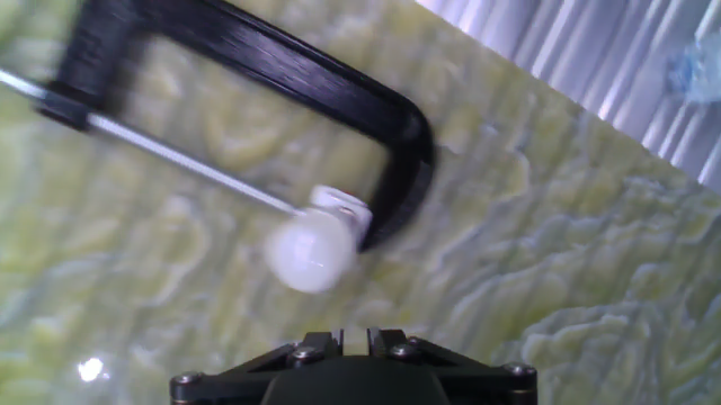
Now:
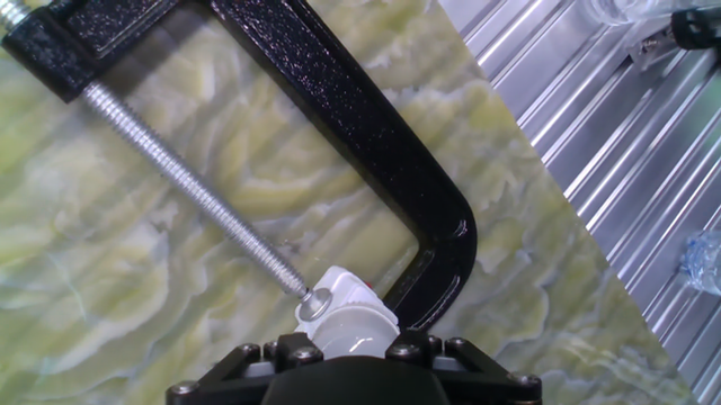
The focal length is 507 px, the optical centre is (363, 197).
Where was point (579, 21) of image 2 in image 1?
out of view
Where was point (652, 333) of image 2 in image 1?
[659, 157]
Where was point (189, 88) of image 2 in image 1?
[162, 93]
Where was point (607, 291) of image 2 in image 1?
[591, 133]
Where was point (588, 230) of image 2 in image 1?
[551, 84]
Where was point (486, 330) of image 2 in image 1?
[471, 199]
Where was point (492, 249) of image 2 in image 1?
[455, 132]
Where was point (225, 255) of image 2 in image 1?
[239, 201]
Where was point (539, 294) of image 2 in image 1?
[514, 156]
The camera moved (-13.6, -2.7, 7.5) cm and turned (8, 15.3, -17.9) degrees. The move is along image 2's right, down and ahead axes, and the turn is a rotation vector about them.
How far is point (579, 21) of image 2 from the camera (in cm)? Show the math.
Match in image 1: out of view, so can't triangulate
Estimated depth ≈ 40.8 cm
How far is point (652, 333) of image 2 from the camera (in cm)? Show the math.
Match in image 1: (659, 157)
Lens distortion: small
Corrected for the turn = (659, 157) rotated by (-8, -15.3, 17.9) degrees = (490, 292)
Shift in x = 490 - 652 = -162 px
Pixels from centre = 490 - 363 = 127 px
Depth = (focal length × move right - pixels from centre × move ahead) / shift = (507 × (-13.6) - 127 × 7.5) / (-162) = (-6895.2 - 952.5) / (-162) = -7847.7 / (-162) = 48.4 cm
